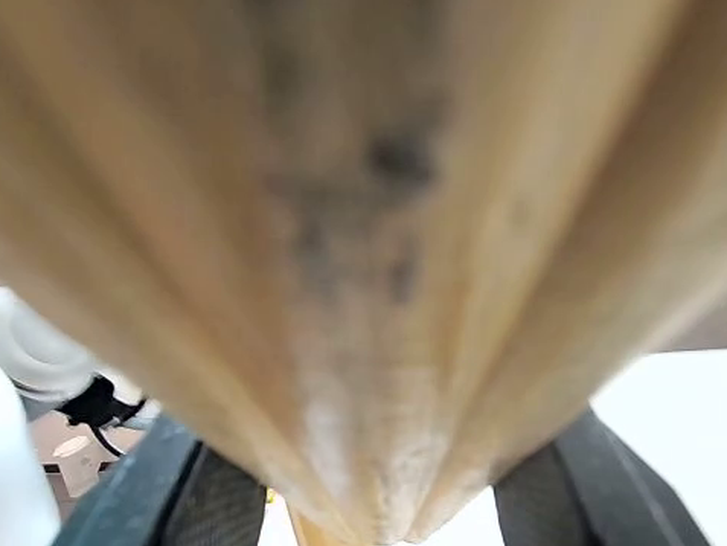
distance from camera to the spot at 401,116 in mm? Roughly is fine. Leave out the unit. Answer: 38
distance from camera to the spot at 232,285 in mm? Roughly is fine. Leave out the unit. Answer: 49
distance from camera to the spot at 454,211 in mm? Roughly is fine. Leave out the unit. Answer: 43
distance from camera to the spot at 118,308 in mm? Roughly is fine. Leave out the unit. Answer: 52
